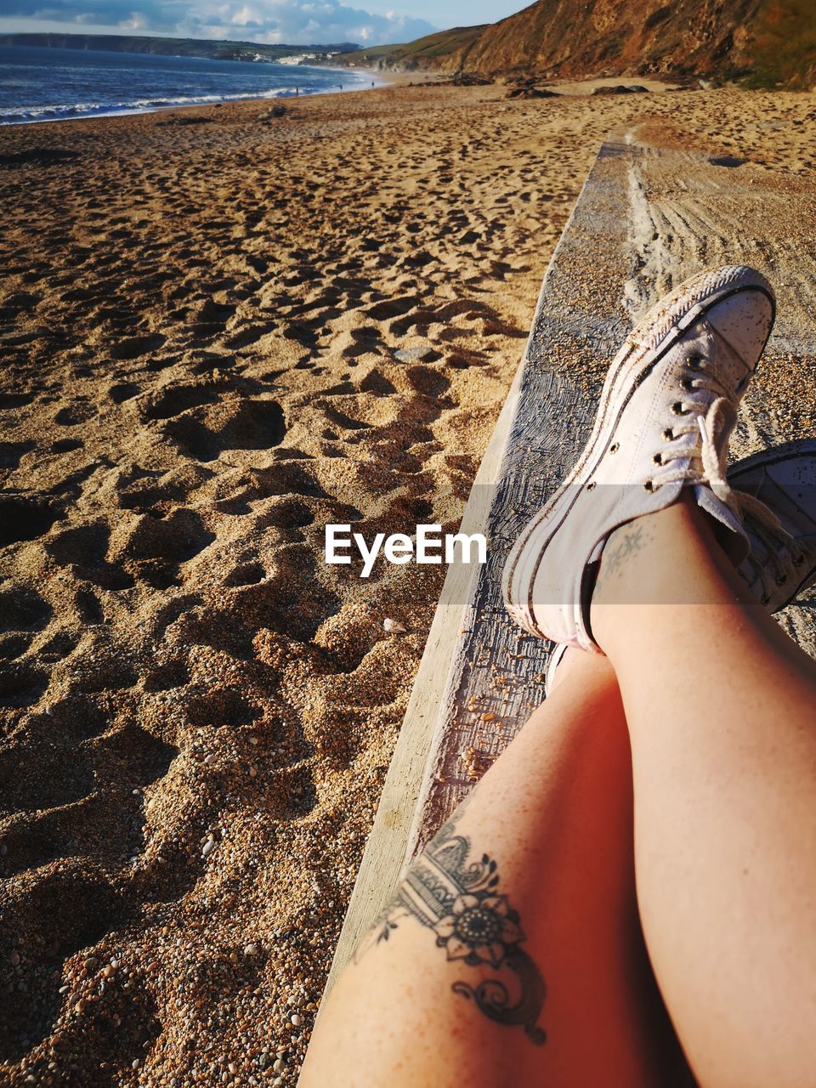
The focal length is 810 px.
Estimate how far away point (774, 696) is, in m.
0.290
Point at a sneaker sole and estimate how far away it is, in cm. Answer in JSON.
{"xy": [613, 408], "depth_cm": 47.7}
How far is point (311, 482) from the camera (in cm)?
67.0
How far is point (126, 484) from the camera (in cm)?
68.1
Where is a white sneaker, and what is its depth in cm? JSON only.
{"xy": [645, 444], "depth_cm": 42.7}
